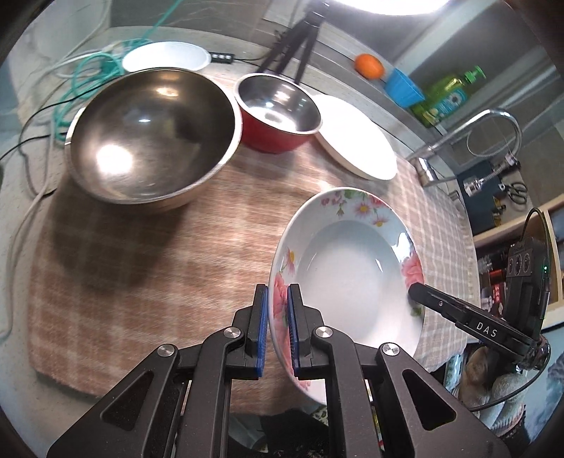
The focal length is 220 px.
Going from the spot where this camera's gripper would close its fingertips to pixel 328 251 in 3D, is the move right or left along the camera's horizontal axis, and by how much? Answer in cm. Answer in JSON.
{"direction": "right", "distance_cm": 3.9}

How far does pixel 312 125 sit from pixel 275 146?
59 millimetres

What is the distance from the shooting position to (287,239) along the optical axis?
0.421 ft

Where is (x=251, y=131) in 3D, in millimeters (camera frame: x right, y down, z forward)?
(-27, -105, 203)

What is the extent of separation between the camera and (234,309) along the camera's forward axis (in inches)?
7.12

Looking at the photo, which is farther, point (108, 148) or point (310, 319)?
point (108, 148)

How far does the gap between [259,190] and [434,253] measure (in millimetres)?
370

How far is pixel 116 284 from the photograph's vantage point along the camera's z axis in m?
0.144

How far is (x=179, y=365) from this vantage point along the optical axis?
61 millimetres

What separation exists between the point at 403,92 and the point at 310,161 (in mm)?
384

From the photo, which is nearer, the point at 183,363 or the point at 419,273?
the point at 183,363

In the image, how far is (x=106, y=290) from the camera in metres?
0.138

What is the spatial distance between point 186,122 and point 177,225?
9.6cm

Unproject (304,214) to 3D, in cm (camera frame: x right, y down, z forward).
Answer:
(1.7, -1.3, 14.1)

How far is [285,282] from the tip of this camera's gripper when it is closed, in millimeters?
7

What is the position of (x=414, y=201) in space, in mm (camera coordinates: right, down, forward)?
(275, -66, 372)

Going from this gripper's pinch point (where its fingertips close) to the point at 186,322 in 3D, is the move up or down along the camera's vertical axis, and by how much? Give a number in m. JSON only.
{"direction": "down", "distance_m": 0.040}

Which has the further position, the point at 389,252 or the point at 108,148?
the point at 389,252

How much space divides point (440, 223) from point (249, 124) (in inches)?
18.81

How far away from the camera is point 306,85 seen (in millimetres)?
410

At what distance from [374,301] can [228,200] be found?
6.69 inches

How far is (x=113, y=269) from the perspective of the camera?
14.6 centimetres

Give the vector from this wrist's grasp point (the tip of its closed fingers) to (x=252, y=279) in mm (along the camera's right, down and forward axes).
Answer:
(-23, 7, 66)

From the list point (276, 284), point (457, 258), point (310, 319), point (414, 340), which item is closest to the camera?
point (310, 319)

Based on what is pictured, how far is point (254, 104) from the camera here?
236 millimetres

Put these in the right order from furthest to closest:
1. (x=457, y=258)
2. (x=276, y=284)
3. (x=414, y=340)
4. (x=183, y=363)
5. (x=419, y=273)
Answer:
(x=457, y=258) → (x=419, y=273) → (x=414, y=340) → (x=276, y=284) → (x=183, y=363)

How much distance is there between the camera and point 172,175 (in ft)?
0.525
